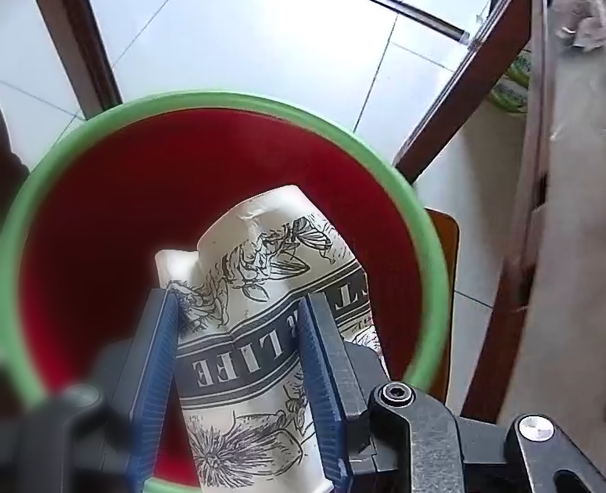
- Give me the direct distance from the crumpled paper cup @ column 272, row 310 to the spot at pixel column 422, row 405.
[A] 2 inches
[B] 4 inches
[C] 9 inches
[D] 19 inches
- A
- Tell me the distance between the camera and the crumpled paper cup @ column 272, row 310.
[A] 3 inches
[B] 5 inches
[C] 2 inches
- B
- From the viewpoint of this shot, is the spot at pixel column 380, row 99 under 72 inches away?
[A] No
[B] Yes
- B
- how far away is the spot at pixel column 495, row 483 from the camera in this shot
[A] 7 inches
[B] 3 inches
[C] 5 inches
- B
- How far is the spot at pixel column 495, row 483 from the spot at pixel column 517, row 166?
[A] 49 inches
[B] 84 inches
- A
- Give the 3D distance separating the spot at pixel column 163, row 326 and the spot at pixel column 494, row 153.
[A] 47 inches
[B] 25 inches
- A
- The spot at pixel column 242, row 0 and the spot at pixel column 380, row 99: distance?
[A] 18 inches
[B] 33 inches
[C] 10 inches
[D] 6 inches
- A
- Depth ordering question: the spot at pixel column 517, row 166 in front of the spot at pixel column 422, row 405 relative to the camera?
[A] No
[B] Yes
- A
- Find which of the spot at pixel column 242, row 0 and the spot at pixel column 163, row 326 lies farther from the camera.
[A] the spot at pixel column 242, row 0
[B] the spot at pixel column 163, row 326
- A
